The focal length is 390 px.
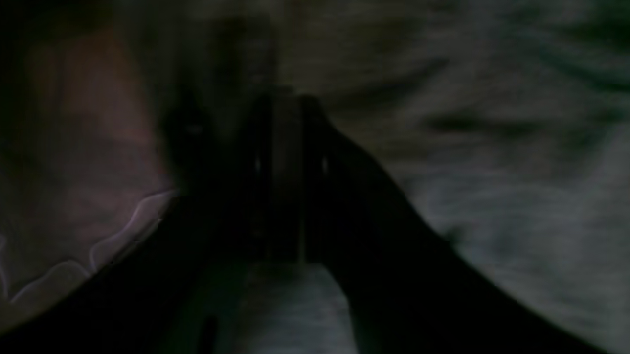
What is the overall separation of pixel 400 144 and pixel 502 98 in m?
0.036

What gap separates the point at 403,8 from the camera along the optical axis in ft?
0.425

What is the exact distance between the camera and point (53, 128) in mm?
161

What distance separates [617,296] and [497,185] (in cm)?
5.3

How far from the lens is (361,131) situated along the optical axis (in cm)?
13.8

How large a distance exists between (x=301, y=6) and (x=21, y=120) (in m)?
0.134

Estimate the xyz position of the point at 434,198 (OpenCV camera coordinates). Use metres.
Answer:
(0.042, 0.007, 0.139)

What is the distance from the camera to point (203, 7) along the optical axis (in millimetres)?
140

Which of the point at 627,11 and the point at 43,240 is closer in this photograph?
the point at 627,11

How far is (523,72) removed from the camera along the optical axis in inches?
5.01

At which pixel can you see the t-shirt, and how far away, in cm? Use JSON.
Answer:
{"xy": [510, 116], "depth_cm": 13.0}

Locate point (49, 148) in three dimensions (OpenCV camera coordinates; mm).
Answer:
(-117, -12, 163)

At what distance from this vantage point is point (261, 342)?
0.522 ft

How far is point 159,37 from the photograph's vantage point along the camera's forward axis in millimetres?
145

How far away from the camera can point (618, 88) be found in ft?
0.407

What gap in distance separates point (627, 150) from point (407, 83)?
72 millimetres
